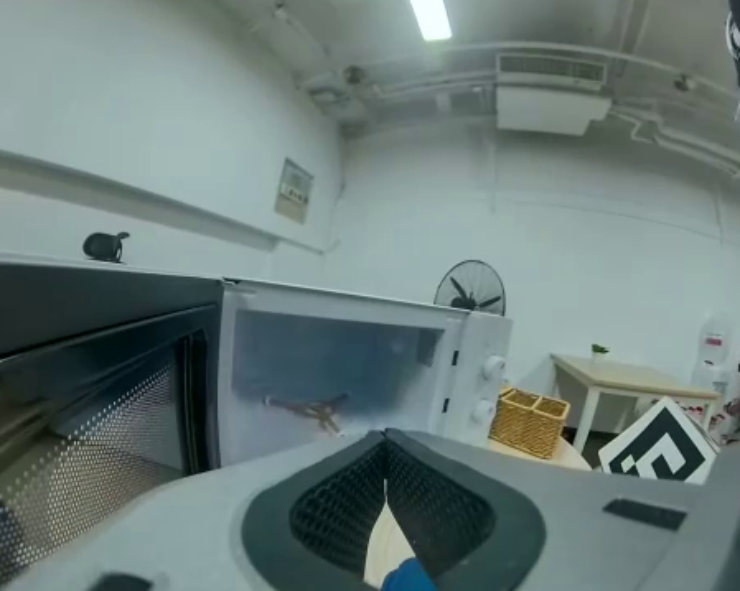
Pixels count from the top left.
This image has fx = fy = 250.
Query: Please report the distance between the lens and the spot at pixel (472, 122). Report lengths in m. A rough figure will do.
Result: 2.3 m.
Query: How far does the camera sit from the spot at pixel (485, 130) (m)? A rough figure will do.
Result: 2.2 m.
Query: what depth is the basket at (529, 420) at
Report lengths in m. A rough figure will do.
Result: 0.4 m.
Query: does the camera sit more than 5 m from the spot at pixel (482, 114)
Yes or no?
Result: No.
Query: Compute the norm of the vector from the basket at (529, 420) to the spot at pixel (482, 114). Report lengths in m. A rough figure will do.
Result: 2.9 m.
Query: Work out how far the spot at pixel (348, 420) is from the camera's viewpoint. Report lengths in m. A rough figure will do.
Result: 0.4 m.
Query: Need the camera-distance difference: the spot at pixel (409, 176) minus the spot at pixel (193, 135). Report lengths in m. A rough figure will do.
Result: 1.2 m.
